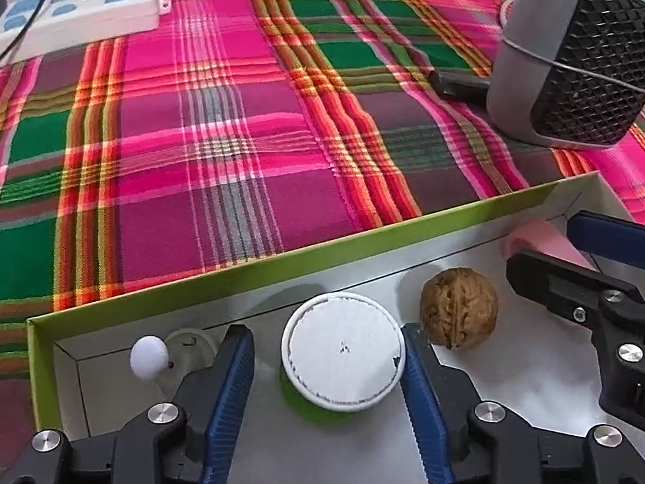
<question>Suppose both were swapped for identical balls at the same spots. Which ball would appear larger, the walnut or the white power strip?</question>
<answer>the walnut</answer>
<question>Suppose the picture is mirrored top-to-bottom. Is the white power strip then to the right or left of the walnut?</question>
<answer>left</answer>
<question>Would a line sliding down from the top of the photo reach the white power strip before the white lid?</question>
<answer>yes</answer>
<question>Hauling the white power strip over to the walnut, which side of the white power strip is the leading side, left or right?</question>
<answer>right</answer>
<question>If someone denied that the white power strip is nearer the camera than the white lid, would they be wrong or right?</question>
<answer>right</answer>
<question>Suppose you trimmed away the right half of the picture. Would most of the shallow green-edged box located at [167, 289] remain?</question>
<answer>yes</answer>
